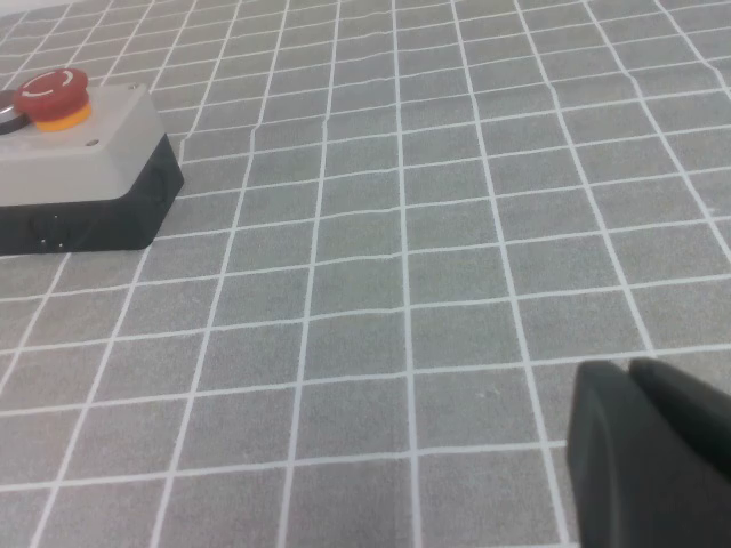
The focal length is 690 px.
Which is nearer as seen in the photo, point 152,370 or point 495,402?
point 495,402

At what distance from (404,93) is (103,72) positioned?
0.281 meters

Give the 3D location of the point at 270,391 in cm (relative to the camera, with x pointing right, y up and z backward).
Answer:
(-3.7, -4.7, -29.6)

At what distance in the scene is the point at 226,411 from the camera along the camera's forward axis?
291 mm

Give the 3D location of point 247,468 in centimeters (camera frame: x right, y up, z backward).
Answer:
(-4.2, -7.3, -26.9)

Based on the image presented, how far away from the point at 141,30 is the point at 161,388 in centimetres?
45.8

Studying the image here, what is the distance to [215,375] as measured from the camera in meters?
0.308

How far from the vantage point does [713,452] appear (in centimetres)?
8.3

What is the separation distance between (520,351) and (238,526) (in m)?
0.131

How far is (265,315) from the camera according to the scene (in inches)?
13.03

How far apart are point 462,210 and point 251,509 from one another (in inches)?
7.40

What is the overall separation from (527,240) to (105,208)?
0.220 metres

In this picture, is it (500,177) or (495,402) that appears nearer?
(495,402)

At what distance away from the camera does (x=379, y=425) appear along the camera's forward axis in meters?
0.273

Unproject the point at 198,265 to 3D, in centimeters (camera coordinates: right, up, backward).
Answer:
(-8.5, 0.9, -36.9)

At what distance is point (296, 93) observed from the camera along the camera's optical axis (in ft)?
1.637

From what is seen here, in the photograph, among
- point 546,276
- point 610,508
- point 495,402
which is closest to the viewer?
point 610,508

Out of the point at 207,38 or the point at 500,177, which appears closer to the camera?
the point at 500,177

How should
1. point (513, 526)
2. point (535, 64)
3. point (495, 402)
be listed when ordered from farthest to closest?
point (535, 64)
point (495, 402)
point (513, 526)

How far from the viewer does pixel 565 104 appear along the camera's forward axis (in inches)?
16.61

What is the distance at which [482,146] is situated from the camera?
40.5 centimetres

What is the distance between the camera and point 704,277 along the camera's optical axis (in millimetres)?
299

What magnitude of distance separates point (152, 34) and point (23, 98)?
30.8 cm
